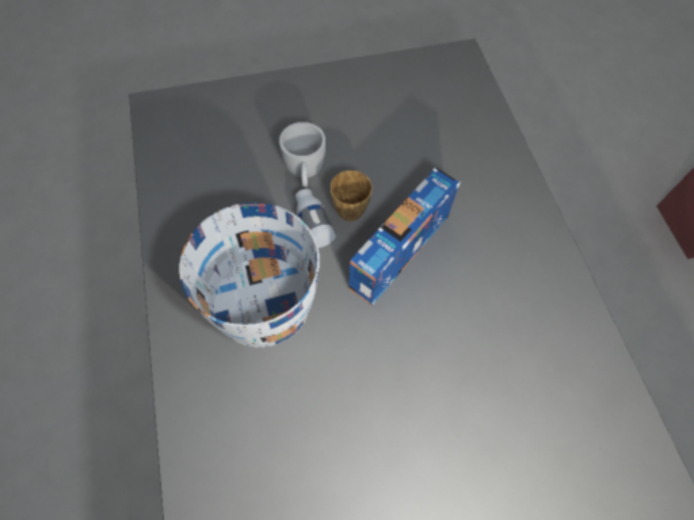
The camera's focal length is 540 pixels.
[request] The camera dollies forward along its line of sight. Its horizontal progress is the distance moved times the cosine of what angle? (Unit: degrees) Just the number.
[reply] 63
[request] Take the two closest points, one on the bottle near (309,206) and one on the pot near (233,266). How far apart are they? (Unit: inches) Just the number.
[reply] 1.4
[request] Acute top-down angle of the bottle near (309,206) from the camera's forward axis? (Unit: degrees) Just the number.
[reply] 23
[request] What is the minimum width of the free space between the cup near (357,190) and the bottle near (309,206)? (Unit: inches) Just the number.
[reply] 0.7
